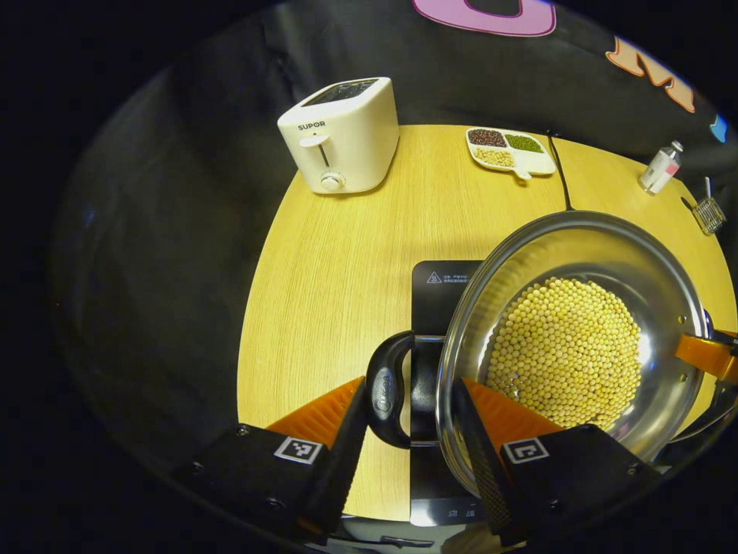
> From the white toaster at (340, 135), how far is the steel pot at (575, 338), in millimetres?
Around 338 millimetres
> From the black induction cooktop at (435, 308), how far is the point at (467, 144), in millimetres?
Around 382 millimetres
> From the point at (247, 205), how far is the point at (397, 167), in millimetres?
Around 260 millimetres
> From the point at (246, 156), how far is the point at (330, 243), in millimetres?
Around 256 millimetres
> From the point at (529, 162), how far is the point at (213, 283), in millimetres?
Around 533 millimetres
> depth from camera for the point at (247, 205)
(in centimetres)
Around 36.4 centimetres
